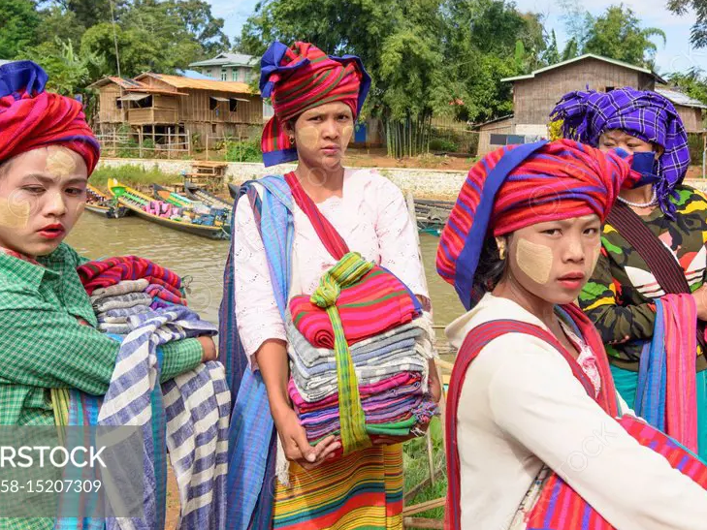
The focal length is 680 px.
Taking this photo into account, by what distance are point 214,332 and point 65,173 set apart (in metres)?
0.60

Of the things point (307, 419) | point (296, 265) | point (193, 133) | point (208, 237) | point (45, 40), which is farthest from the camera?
point (45, 40)

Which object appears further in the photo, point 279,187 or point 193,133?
point 193,133

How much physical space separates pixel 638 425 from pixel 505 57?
29734 millimetres

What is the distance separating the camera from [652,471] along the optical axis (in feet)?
3.74

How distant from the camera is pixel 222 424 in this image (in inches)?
76.6

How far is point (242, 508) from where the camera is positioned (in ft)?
6.36

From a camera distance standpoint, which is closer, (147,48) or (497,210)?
(497,210)

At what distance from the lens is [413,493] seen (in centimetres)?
307

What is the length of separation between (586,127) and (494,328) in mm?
1342

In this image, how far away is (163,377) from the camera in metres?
1.76

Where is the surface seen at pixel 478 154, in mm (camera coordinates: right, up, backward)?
(5206, 4604, -27988)

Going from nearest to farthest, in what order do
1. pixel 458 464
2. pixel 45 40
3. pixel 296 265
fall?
pixel 458 464
pixel 296 265
pixel 45 40

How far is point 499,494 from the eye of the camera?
1280mm

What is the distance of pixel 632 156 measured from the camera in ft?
7.27

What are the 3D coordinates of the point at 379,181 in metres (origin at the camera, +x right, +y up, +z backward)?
(0.09, 0.27, -2.19)

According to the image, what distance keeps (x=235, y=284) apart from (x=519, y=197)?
3.14 feet

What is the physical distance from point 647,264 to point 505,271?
845mm

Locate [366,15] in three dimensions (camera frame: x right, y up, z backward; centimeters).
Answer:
(47, 918, -2466)

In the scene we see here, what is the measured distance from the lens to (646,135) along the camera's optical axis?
2.22m

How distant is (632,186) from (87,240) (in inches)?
717

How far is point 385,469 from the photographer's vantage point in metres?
1.99
